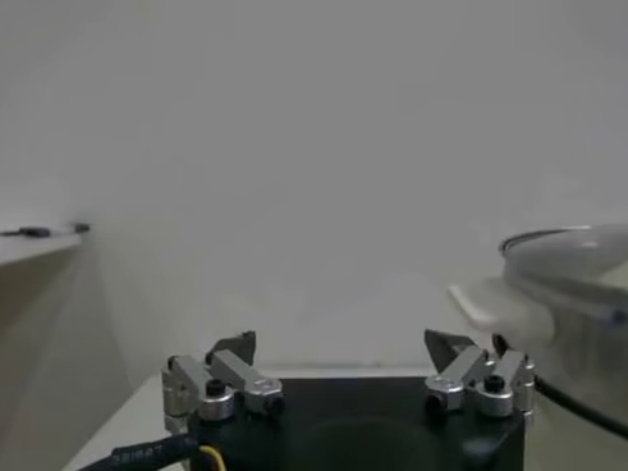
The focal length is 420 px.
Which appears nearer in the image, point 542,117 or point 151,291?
point 542,117

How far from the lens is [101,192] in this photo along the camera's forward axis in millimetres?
595

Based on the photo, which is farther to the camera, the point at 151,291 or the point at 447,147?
the point at 151,291

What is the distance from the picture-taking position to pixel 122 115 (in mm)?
577

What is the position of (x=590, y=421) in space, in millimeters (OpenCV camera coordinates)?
(144, 97, 214)

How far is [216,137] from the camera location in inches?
22.58

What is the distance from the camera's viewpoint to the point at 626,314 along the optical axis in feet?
0.64

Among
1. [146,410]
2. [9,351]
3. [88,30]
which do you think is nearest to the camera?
[146,410]

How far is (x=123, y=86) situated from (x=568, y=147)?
596 mm

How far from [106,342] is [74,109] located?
13.18 inches

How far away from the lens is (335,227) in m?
0.58

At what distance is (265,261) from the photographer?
0.59m

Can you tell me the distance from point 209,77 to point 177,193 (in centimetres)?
16.3

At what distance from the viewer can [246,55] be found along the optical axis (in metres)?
0.55

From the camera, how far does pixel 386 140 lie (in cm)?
55.9

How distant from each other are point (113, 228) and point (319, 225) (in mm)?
294

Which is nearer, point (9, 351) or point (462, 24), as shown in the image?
point (462, 24)

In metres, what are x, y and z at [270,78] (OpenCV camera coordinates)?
(-0.057, -0.206, 0.556)

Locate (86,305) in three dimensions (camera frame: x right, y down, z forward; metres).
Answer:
(-0.334, 0.102, 0.617)

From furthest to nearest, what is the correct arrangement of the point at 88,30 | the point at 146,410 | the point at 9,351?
1. the point at 9,351
2. the point at 88,30
3. the point at 146,410

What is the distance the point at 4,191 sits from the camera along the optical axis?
60.3cm

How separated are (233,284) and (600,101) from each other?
54.2 cm

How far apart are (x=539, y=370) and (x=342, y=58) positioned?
0.44 m
